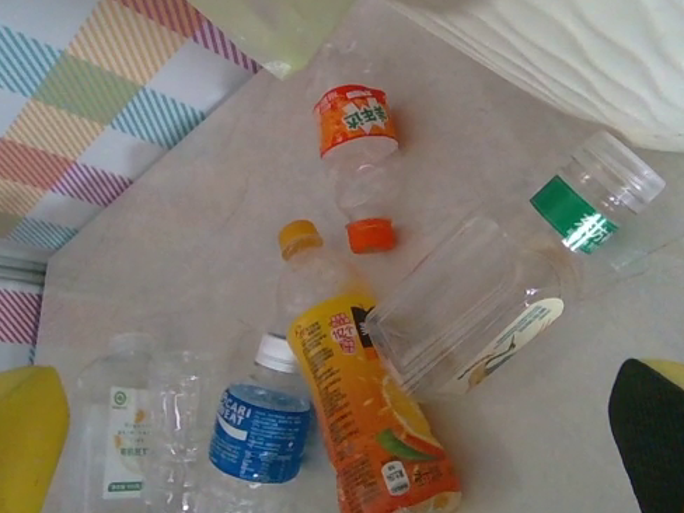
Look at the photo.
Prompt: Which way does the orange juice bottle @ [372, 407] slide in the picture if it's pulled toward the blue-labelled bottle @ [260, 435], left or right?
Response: left

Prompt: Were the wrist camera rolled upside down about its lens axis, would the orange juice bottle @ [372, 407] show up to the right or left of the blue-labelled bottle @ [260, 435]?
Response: left

